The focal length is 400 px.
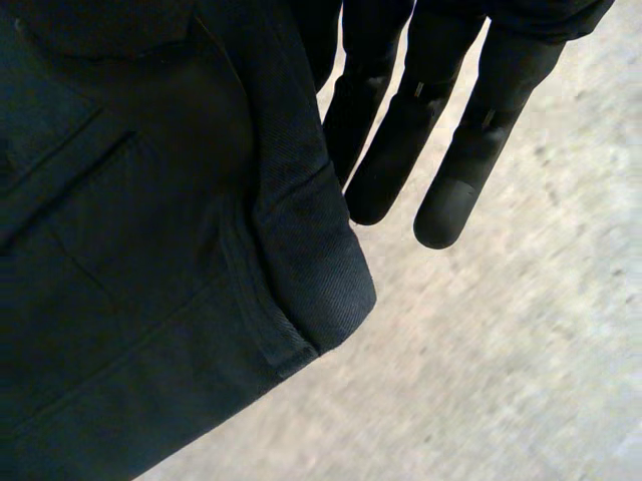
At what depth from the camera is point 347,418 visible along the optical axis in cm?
58.6

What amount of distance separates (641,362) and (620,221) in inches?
9.53

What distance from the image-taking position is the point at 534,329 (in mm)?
640

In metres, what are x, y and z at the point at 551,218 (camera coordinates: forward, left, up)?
(0.657, -0.391, 0.031)

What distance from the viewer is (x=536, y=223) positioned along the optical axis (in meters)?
0.65

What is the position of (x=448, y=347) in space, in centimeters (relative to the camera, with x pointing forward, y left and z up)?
(61.6, -20.5, -17.2)

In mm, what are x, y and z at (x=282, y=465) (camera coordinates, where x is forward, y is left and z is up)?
(568, 51, -331)

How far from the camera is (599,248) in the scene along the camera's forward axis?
668 mm

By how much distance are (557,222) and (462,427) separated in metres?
0.37

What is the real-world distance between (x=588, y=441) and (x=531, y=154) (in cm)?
48.3

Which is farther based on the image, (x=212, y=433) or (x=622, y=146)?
(x=622, y=146)

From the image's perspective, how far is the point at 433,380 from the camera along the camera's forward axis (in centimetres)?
60.9

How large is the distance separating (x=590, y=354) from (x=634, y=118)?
1.383 feet

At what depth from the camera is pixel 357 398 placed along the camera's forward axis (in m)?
0.59

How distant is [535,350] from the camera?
0.64 metres

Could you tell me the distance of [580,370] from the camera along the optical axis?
0.65 meters

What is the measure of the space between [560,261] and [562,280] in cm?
3.2

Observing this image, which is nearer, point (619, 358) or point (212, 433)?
point (212, 433)

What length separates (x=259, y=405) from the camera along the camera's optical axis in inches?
22.37

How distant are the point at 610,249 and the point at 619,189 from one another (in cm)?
10.6
